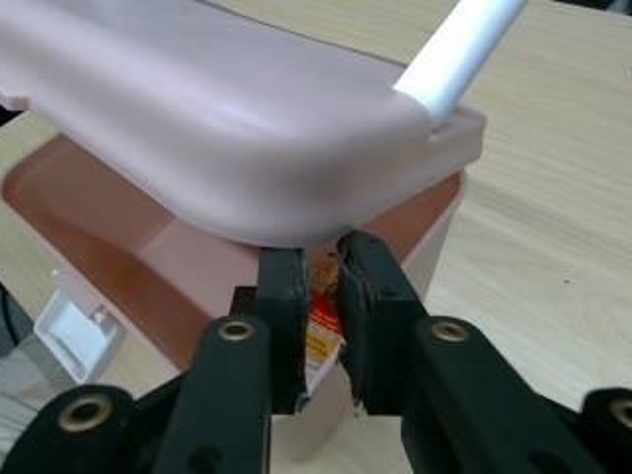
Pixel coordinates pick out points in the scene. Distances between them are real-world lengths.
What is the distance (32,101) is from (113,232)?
191mm

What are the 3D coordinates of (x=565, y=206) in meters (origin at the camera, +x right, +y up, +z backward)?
(0.189, 0.023, -0.341)

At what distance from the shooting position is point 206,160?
0.273 feet

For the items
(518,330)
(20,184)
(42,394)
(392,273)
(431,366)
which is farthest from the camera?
(42,394)

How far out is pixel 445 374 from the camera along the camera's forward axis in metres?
0.062

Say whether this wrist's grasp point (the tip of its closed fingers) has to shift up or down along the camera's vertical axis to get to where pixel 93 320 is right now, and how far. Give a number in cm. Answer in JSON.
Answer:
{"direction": "down", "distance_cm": 2.9}

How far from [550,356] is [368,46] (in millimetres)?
364

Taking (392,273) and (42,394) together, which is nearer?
(392,273)

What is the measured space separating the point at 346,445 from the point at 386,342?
20.6 centimetres

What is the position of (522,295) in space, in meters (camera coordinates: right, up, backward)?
(0.139, -0.040, -0.302)

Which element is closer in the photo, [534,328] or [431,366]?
[431,366]

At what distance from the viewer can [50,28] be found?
0.346 feet

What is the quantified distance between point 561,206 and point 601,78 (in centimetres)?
16.8

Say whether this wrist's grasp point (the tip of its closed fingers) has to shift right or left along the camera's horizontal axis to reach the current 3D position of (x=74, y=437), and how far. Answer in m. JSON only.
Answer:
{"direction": "left", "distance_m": 0.029}

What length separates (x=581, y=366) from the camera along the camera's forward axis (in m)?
0.273

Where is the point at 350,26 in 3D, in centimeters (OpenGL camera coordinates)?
(4.0, 24.9, -51.0)

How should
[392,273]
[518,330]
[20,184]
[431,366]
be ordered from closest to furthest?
[431,366], [392,273], [20,184], [518,330]

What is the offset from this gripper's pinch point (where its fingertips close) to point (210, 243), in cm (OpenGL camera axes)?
(-8.6, 0.1, -23.0)

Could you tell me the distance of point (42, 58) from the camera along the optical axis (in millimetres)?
112

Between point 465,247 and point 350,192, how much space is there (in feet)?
0.846

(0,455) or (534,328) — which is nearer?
(534,328)

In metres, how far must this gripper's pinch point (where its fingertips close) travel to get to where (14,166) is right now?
0.217

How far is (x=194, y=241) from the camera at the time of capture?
34.6 cm

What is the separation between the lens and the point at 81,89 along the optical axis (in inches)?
3.90

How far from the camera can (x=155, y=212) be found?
33.7 centimetres

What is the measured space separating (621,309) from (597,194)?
9.7 centimetres

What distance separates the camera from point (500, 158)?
37.3 centimetres
